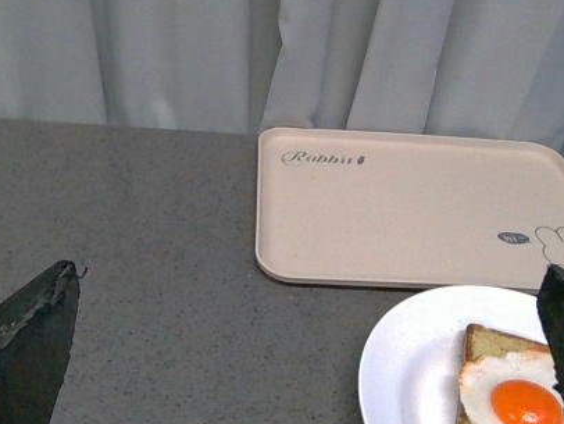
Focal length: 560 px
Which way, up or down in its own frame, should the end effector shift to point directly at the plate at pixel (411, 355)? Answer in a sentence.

In the gripper frame, the vertical direction toward the plate at pixel (411, 355) is down.

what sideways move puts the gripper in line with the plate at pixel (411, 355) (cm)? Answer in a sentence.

Measured left/right from the fingertips, the plate at pixel (411, 355) sits 10.9 cm right.

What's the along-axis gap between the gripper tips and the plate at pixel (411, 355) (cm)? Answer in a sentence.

The remaining forward travel before the fingers are even with the plate at pixel (411, 355) is 21.0 cm.

